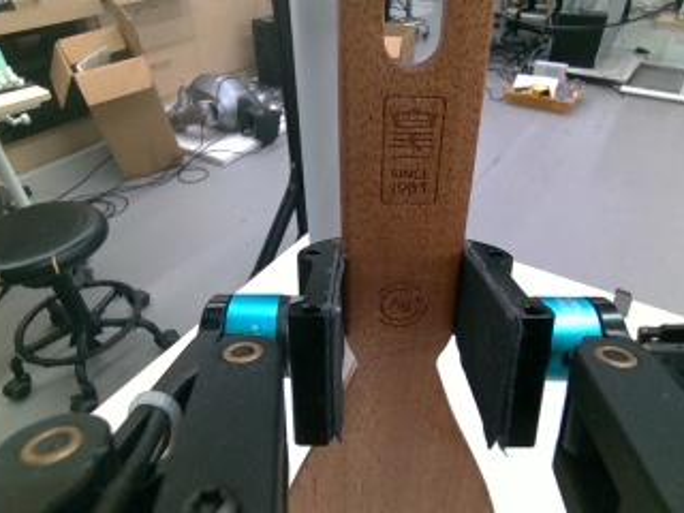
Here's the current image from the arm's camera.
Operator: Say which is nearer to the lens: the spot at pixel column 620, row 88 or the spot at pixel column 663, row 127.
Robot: The spot at pixel column 663, row 127.
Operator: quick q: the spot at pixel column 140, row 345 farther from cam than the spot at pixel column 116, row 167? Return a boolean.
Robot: False
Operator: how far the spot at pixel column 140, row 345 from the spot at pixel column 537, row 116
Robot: 2.49 m.
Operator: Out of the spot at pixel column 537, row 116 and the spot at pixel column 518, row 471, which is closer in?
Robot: The spot at pixel column 518, row 471.
